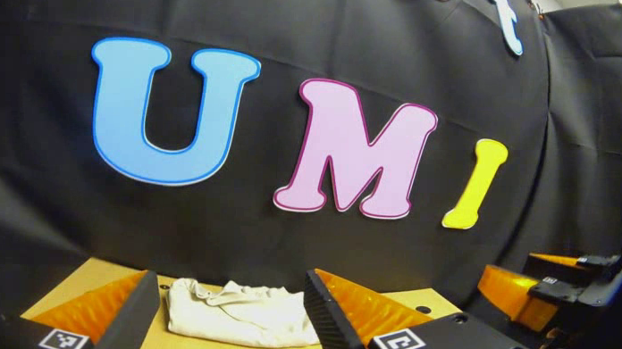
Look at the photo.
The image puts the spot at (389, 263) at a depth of 762 mm.
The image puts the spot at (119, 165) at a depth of 483 mm.
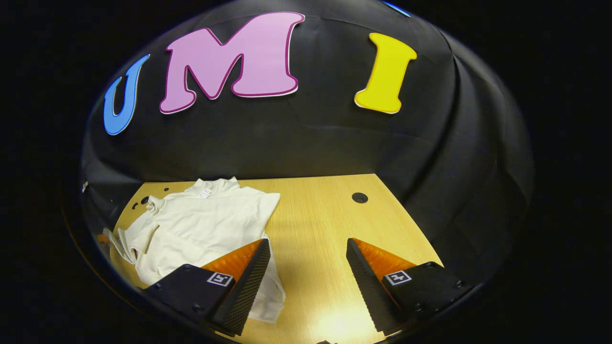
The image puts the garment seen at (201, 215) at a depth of 352 mm.
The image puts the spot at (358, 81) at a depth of 303 mm.
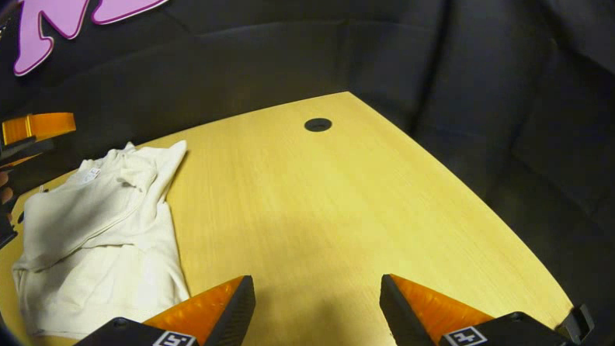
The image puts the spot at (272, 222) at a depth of 304 mm.
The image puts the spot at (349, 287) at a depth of 224 mm.
